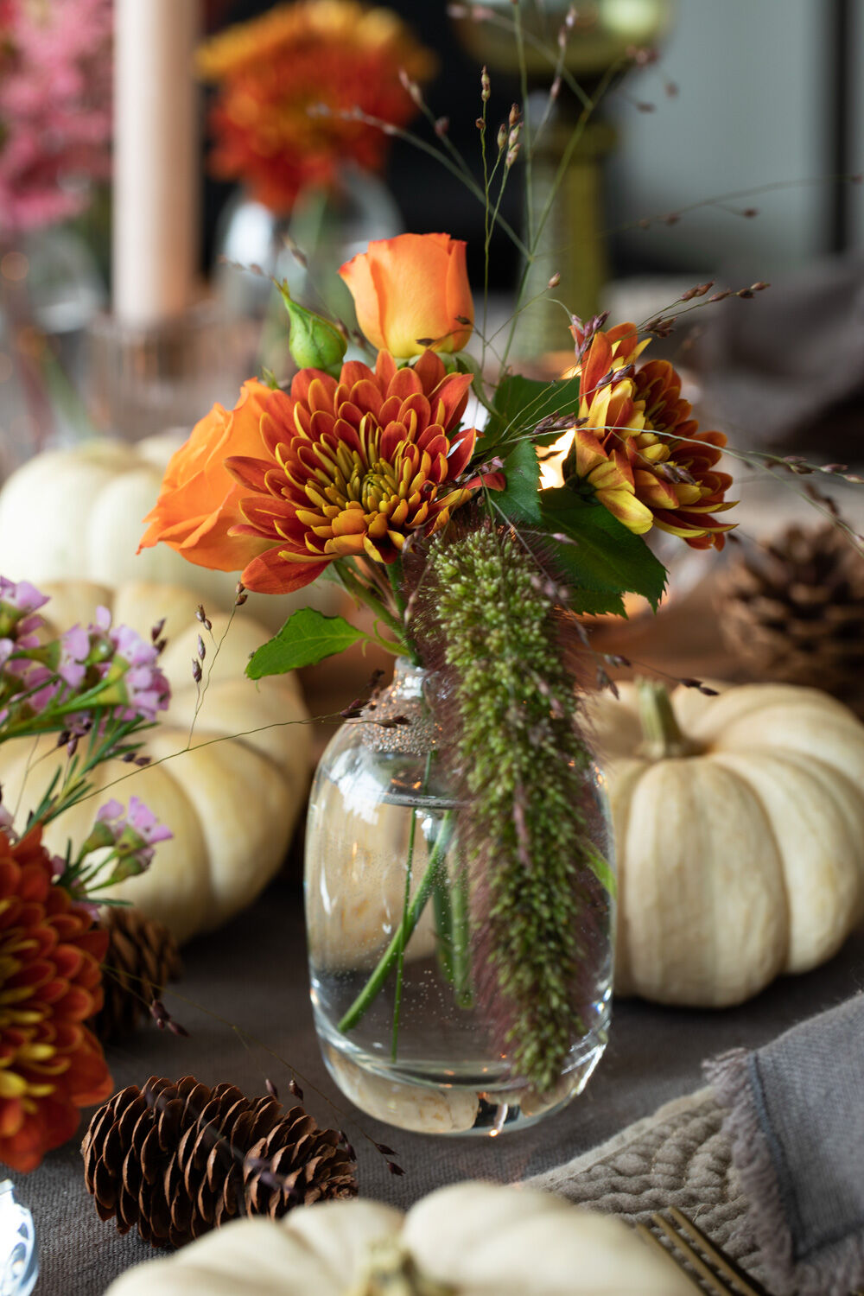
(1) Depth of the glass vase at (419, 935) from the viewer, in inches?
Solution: 18
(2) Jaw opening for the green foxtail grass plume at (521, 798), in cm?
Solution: 3
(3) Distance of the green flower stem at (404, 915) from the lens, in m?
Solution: 0.46
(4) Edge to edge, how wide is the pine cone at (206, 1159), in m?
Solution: 0.03
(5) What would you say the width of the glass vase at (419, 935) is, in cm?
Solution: 7
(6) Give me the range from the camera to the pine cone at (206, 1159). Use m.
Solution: 0.43
